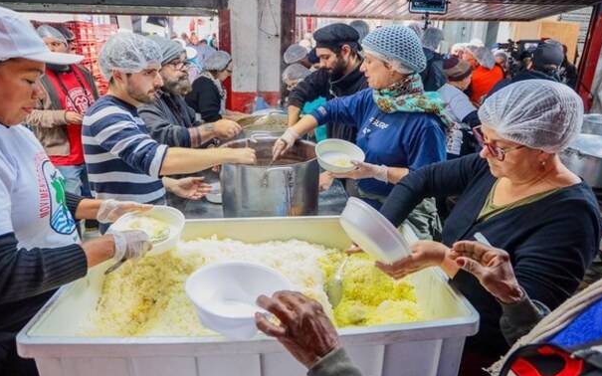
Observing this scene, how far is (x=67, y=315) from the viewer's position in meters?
1.35

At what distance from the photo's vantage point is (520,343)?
1.05 meters

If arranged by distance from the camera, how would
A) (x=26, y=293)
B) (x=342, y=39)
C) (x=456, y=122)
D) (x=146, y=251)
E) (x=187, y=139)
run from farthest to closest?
(x=456, y=122)
(x=342, y=39)
(x=187, y=139)
(x=146, y=251)
(x=26, y=293)

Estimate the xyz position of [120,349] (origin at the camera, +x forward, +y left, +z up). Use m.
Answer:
(1.08, 0.49, -0.44)

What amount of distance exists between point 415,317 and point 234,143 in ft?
5.18

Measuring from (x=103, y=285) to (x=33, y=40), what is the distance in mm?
942

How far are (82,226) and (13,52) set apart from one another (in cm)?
256

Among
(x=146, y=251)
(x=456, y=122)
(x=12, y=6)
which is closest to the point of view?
(x=146, y=251)

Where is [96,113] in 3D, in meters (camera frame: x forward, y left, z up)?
(2.02, 1.08, 0.40)

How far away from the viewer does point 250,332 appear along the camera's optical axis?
1070 millimetres

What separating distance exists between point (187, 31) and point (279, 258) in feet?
53.0

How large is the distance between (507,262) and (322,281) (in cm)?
70

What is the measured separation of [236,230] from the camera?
1855 millimetres

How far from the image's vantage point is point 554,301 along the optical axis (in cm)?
131

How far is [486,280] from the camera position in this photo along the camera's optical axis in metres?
1.17

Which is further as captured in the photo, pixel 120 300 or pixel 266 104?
pixel 266 104

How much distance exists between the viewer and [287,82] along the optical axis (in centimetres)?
515

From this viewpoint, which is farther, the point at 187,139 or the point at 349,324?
the point at 187,139

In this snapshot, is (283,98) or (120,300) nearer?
(120,300)

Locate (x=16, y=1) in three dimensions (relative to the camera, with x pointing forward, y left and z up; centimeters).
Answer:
(509, 383, 252)

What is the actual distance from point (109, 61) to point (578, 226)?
2339mm

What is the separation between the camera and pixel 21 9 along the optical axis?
5.11 metres

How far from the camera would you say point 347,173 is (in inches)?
87.5
